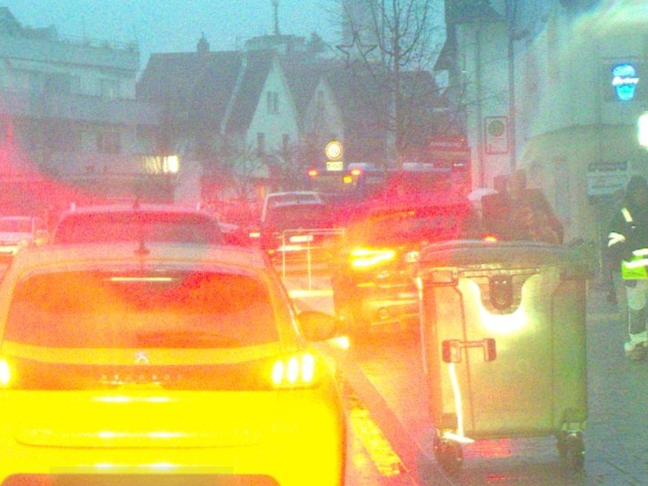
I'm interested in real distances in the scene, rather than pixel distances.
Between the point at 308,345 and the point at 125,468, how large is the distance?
0.90m

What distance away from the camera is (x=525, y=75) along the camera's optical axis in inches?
2398

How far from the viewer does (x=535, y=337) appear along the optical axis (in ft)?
50.5

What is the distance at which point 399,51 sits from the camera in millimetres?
35480

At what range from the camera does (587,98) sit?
48.8 metres

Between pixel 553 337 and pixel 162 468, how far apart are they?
5287 millimetres

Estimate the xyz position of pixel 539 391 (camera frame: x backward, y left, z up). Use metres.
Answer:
(-15.38, -1.23, -0.84)

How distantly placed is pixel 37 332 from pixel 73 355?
0.58 ft

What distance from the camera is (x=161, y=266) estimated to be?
36.3 ft

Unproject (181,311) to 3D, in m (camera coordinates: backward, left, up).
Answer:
(-10.68, 0.57, -0.27)

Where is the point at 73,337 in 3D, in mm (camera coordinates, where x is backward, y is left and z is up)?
(-10549, 991, -370)

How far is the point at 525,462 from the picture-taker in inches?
642

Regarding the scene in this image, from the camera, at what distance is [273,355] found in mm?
10630

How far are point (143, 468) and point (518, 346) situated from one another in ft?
17.4

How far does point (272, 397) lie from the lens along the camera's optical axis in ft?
34.8

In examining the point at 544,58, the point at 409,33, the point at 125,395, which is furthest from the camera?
the point at 544,58

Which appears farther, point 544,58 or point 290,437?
point 544,58

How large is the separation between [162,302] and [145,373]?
0.38 m

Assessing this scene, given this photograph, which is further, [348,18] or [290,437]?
[348,18]

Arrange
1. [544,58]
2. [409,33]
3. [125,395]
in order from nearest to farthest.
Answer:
[125,395] → [409,33] → [544,58]

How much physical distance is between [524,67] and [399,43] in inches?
1018

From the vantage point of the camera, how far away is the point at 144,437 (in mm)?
10497
